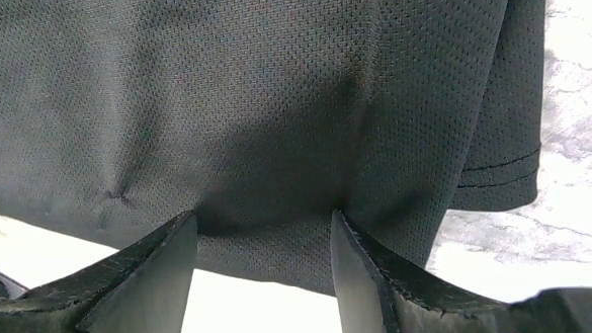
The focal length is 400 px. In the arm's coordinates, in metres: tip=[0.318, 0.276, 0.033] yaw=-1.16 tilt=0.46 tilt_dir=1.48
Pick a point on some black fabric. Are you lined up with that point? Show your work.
Black fabric: pixel (262, 81)
Spot straight below the gripper: (261, 220)
Offset right in the image ≈ 0.003 m
Offset up in the image ≈ 0.057 m
Image right, in the arm's axes = (cos(yaw), sin(yaw)) = (cos(-1.16), sin(-1.16)) = (0.399, -0.917)
Image up, in the arm's axes = (-sin(yaw), cos(yaw)) = (0.917, 0.399)
Move = offset right × image right + offset up × image up = 0.003 × (0.399, -0.917) + 0.057 × (0.917, 0.399) = (0.053, 0.020) m
New position = tip + move = (0.318, 0.276) + (0.053, 0.020) = (0.371, 0.296) m
Distance to move = √(0.053² + 0.020²) = 0.057 m
Lined up (within 0.02 m)? 0.057 ≥ 0.02, so no
